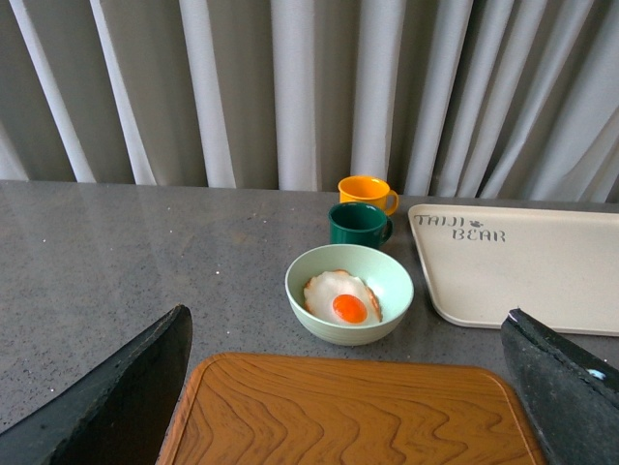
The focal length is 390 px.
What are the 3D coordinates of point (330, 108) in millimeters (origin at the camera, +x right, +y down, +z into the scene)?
(35, -212, 632)

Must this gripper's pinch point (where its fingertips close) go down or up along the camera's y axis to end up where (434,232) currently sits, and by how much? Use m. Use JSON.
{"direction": "up", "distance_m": 0.031}

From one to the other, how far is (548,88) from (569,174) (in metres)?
0.16

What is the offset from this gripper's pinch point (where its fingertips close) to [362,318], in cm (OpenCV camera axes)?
(4.6, 6.1, 29.8)

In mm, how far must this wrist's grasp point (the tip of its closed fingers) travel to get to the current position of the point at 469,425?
278

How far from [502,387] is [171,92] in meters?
0.63

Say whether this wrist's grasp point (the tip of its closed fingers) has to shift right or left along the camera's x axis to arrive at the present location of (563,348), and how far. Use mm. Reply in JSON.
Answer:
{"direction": "right", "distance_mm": 45}

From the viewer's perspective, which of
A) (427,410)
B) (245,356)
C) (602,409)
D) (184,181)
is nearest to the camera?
(602,409)

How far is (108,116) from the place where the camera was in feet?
2.19

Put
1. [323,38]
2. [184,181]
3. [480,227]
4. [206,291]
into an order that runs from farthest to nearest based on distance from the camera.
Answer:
1. [184,181]
2. [480,227]
3. [323,38]
4. [206,291]

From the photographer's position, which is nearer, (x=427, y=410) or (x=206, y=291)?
(x=427, y=410)

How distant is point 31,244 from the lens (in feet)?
1.81

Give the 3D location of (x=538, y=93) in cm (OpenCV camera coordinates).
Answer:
(34.5, -21.7, 57.5)

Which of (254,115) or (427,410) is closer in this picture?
(427,410)

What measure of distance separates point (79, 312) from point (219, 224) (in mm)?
231

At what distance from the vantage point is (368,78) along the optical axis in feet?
1.92

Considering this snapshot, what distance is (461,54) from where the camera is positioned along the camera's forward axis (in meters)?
0.56

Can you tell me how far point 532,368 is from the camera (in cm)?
8.7

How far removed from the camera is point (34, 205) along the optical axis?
652 mm

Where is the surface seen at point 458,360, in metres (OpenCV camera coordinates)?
(0.150, 0.122, 0.384)

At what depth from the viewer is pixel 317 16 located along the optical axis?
1.740 ft

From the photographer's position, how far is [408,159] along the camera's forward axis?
0.68m

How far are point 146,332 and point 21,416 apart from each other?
346 mm

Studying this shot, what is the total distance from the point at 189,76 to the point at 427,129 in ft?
1.31

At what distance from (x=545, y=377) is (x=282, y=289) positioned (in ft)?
1.30

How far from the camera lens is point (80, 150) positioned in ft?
2.21
